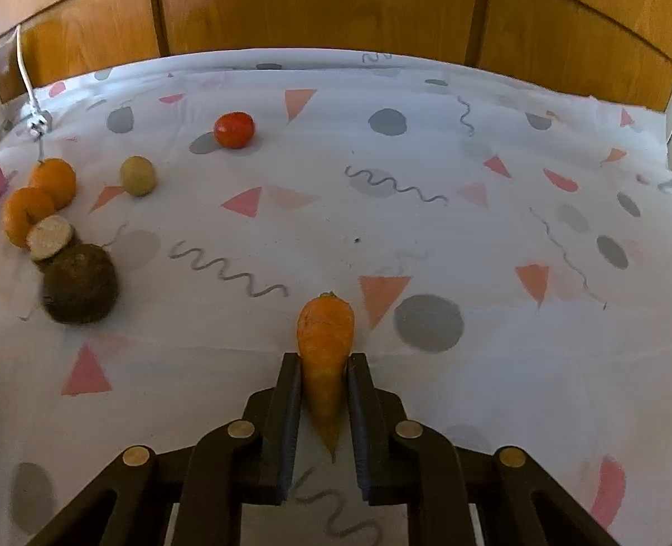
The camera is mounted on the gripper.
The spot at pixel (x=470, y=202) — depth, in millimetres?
~201 millimetres

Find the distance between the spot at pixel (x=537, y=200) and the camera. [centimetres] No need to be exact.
~21 centimetres

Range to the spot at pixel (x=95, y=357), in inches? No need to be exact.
~5 inches

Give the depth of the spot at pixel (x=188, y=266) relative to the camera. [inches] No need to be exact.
~6 inches

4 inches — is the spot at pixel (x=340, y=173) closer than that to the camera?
No

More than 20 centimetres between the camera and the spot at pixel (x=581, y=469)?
No

